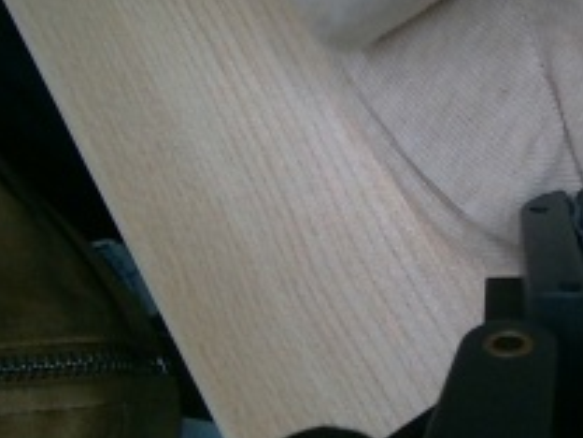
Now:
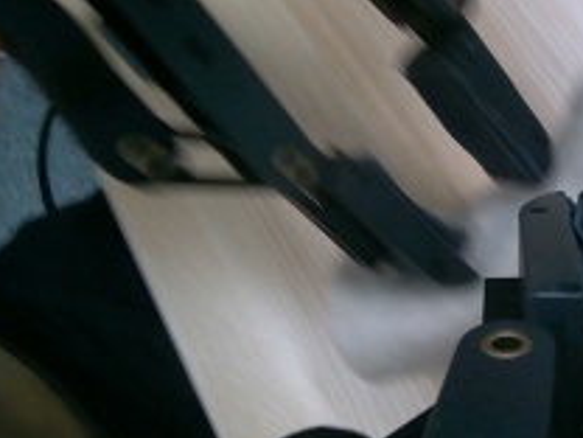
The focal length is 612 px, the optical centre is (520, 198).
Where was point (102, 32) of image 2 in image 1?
moved
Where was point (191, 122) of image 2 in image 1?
moved
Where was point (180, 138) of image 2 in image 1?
moved
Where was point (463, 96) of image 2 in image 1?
moved
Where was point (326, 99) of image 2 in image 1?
out of view
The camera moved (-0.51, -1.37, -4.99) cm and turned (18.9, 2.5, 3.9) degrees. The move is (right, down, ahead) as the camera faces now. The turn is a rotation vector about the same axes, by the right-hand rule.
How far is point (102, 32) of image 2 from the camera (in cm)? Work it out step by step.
In image 1: it moved, so can't triangulate
Estimated depth ≈ 8.9 cm
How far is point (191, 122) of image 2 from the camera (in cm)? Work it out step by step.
In image 1: it moved, so can't triangulate
Estimated depth ≈ 9.7 cm
